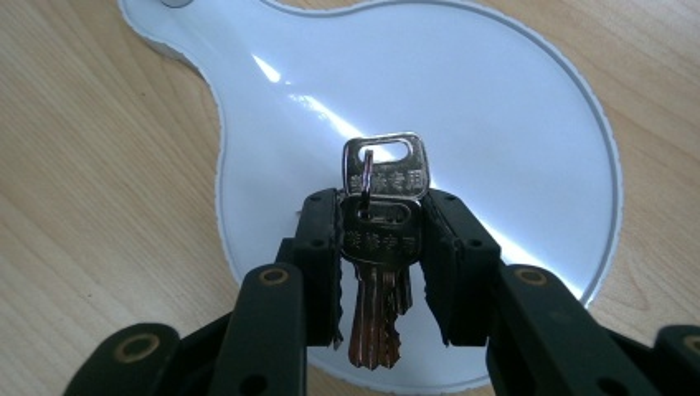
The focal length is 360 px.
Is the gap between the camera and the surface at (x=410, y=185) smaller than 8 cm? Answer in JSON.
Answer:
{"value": false}
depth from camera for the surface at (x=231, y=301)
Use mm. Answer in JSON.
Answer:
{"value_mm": 166}
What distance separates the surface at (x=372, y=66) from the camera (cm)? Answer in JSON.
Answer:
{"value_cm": 16.3}
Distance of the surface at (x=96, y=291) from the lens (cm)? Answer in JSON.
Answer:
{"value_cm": 17.2}
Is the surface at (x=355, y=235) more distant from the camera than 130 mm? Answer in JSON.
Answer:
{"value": false}
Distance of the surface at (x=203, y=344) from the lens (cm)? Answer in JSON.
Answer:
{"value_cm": 6.3}
